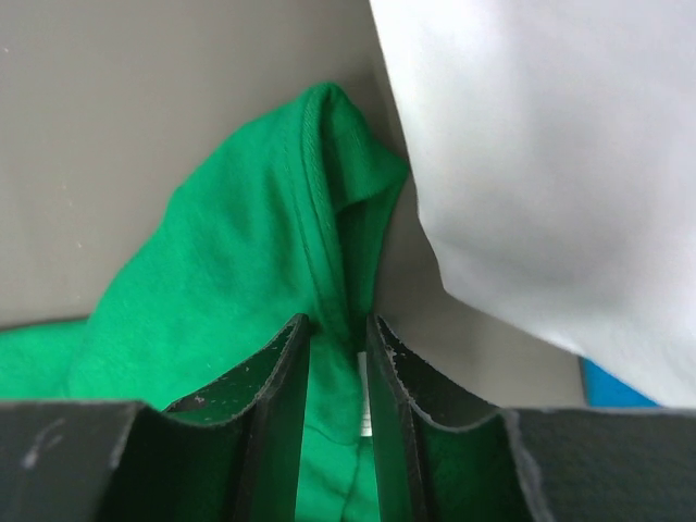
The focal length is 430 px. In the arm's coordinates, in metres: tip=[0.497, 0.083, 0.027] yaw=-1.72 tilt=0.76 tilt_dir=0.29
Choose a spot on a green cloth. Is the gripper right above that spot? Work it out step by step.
Green cloth: pixel (269, 236)
Going straight down, the gripper lands at: (337, 322)
Error right in the image ~ -0.016 m
Error up in the image ~ 0.032 m
Image right, in the arm's axes = (cos(yaw), sin(yaw)) = (cos(-1.72), sin(-1.72)) = (-0.149, -0.989)
Image up, in the arm's axes = (-sin(yaw), cos(yaw)) = (0.989, -0.149)
Move = error right * image right + error up * image up = -0.016 * (-0.149, -0.989) + 0.032 * (0.989, -0.149) = (0.034, 0.011) m
New position = tip + move = (0.497, 0.083) + (0.034, 0.011) = (0.531, 0.094) m
Distance to move = sqrt(0.034**2 + 0.011**2) = 0.036 m
Lined up (within 0.02 m)? 0.036 >= 0.02, so no
